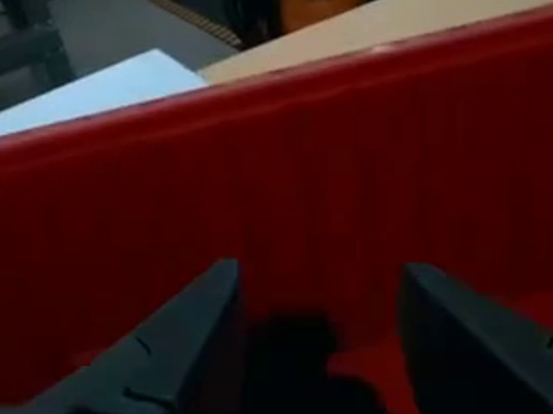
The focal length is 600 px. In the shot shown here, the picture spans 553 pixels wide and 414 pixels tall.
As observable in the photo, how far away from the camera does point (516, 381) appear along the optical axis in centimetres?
6.6

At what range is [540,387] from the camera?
0.064 m

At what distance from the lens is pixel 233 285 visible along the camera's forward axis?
9.3cm

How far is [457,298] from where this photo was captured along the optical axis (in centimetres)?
8.8

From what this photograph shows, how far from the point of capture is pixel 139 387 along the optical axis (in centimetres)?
6.2

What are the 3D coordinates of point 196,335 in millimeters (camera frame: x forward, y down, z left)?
(75, 16, 10)

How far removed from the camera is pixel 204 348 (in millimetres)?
72

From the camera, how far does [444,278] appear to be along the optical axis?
98mm

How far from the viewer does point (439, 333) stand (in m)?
0.087

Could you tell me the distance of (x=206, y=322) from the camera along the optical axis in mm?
78

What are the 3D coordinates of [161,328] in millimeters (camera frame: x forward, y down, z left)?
(77, 15, 15)
